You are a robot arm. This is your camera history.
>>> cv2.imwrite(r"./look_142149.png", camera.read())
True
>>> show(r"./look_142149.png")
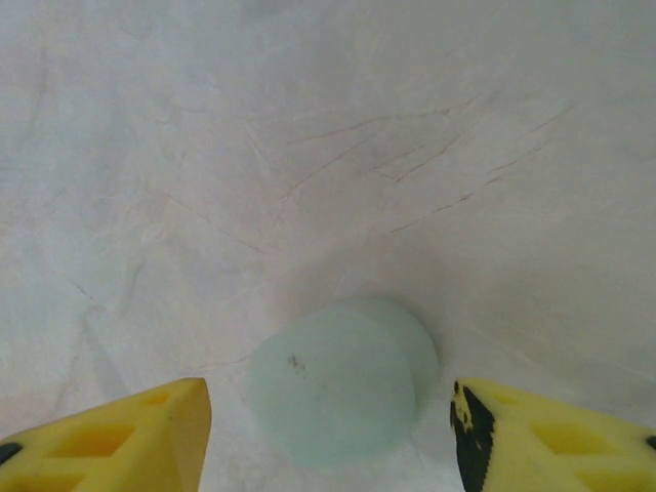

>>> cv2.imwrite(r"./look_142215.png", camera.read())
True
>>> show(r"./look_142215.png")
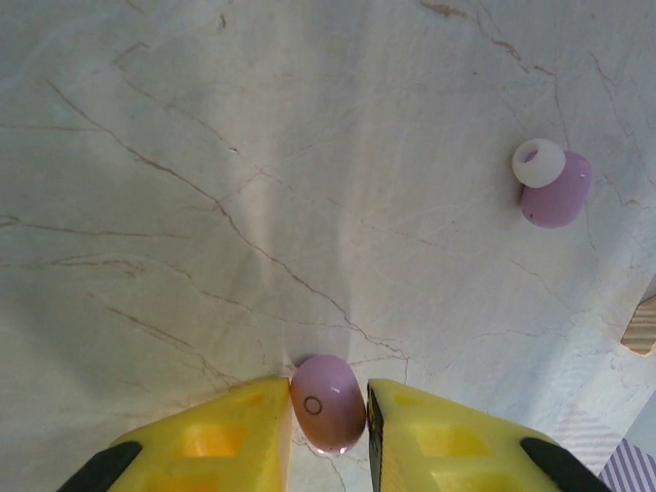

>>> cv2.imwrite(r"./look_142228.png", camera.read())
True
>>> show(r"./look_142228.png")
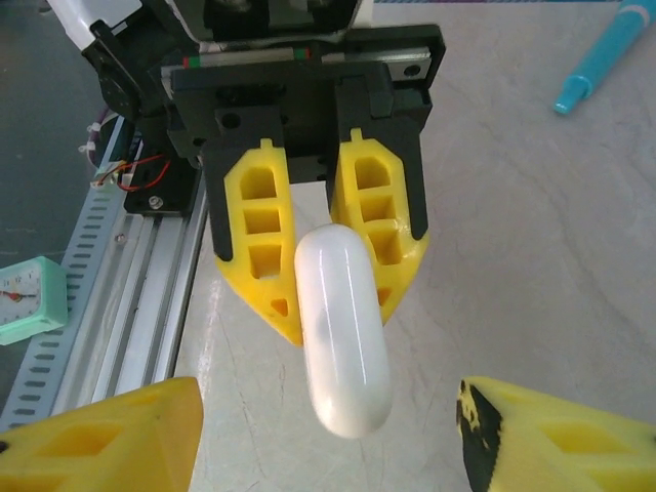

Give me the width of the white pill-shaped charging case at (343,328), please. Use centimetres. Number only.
2.1

